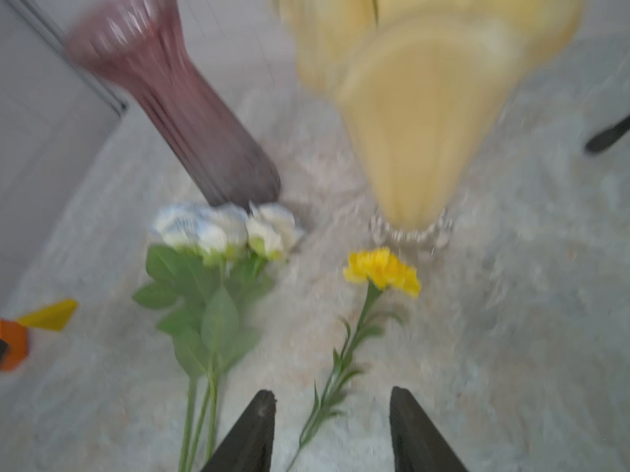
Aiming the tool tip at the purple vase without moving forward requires 7 in left and 5 in up.
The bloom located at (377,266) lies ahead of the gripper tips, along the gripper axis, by 7 in.
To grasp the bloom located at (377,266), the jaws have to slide right.
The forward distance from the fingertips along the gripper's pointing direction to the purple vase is 8 in.
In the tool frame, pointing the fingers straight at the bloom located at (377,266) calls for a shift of 2 in right and 2 in down.
